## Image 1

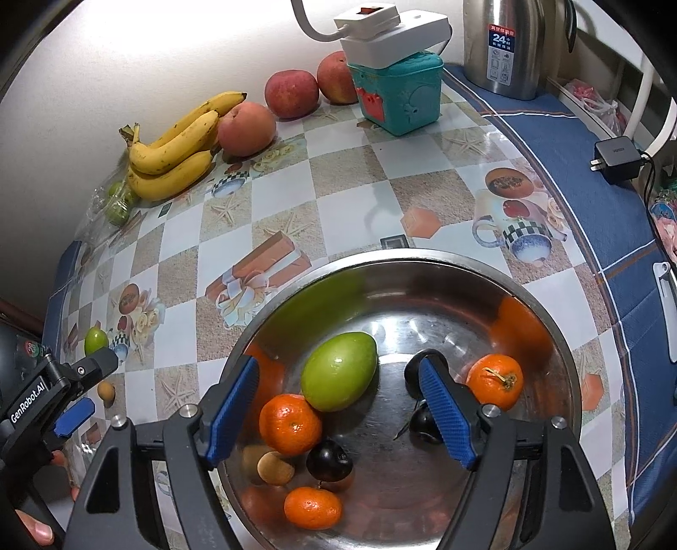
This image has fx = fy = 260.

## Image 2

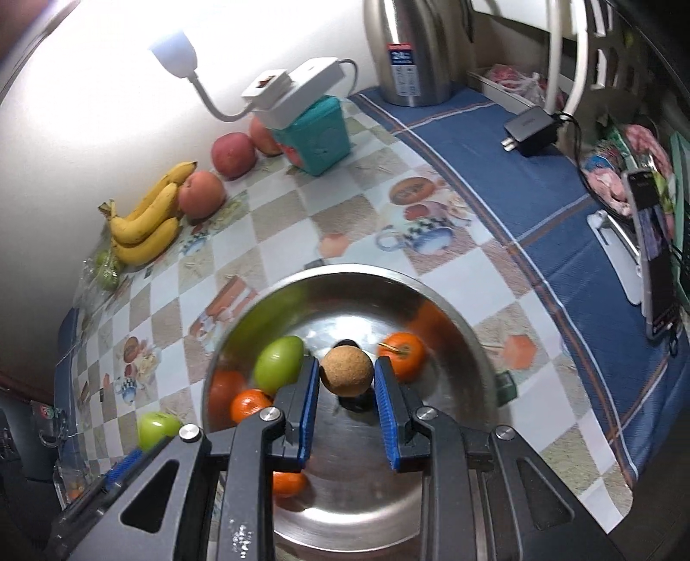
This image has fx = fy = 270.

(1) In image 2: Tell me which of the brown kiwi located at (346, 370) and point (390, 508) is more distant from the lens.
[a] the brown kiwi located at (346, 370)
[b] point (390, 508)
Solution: [b] point (390, 508)
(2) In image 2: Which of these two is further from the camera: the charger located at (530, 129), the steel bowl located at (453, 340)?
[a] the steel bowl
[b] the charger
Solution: [b] the charger
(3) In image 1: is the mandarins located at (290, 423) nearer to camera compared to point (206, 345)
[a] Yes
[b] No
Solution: [a] Yes
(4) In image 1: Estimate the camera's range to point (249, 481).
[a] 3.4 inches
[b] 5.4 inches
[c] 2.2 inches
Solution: [b] 5.4 inches
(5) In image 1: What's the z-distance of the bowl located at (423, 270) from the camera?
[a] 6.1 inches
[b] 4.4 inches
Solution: [a] 6.1 inches
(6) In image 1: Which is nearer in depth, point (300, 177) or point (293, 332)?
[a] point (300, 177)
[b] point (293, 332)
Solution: [b] point (293, 332)
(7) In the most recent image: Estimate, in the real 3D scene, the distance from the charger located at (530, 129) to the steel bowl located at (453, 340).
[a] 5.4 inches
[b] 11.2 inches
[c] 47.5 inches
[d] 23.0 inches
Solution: [b] 11.2 inches
